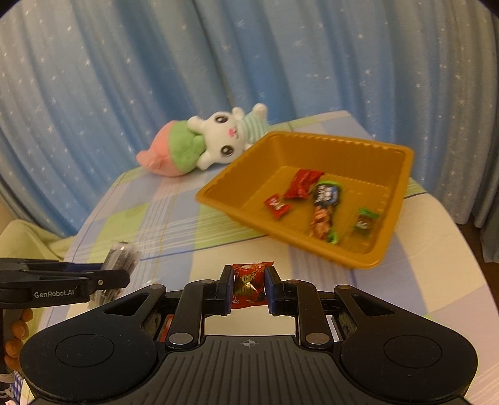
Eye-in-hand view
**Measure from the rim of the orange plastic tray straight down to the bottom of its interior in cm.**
6.5 cm

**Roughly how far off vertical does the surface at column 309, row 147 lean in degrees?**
13 degrees

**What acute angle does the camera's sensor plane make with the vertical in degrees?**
38 degrees

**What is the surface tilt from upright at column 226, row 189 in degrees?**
15 degrees

